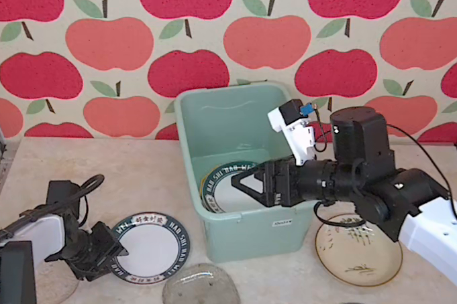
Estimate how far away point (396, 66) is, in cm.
110.9
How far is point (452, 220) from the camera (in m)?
0.540
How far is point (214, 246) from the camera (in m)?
0.976
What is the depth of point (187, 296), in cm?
97.3
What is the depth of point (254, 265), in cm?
101.8
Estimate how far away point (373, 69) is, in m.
1.118
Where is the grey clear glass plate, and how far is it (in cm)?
(199, 298), 96.9 cm
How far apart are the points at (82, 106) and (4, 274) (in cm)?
72.3
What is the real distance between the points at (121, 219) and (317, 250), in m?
0.426
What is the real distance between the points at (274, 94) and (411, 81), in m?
0.333
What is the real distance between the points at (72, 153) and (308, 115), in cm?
70.9
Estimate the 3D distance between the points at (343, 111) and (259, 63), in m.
0.502
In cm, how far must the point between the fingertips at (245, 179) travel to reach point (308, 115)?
13.9
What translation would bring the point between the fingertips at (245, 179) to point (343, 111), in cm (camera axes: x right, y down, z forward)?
11.9, -8.6, -12.4
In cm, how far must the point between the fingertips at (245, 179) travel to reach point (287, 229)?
22.4
